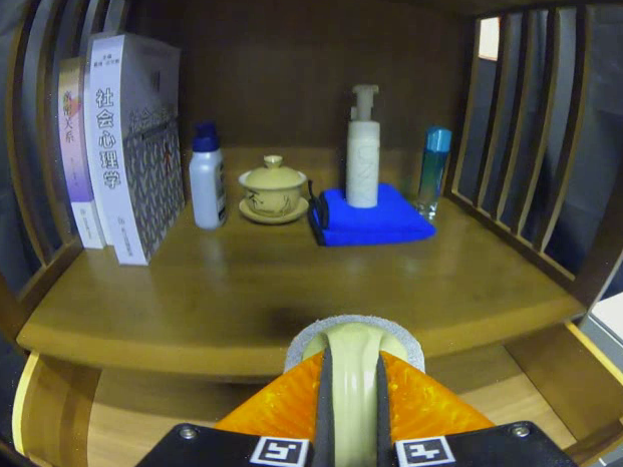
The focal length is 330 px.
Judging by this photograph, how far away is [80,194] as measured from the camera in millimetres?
281

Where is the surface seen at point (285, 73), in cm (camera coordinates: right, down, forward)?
(-4.2, -25.1, 40.3)

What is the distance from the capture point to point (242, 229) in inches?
14.97

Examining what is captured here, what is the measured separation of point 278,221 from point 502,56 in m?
0.39

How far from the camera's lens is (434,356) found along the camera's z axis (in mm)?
209

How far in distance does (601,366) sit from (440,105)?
46.4 centimetres

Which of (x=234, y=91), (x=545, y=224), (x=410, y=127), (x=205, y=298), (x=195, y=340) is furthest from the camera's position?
(x=410, y=127)

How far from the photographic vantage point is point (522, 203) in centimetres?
34.0

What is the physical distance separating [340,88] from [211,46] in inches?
7.85

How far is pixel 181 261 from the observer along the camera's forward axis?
31.3 centimetres

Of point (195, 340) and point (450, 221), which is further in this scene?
point (450, 221)

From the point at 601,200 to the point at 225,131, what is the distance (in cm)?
106.3

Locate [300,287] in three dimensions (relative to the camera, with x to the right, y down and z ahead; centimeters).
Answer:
(-1.0, 5.4, 28.6)

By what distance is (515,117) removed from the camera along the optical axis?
12.83 inches

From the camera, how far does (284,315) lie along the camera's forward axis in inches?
9.91

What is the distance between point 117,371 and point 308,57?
0.46m

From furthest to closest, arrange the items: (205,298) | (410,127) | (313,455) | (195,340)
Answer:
(410,127) → (205,298) → (195,340) → (313,455)

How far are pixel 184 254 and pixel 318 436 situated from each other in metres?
0.28

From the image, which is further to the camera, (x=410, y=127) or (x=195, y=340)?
(x=410, y=127)

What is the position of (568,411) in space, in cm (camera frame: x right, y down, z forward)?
(25.0, 21.9, 20.7)

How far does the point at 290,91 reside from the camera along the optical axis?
0.42 m

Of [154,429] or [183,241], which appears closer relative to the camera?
[154,429]

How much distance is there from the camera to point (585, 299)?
237 millimetres
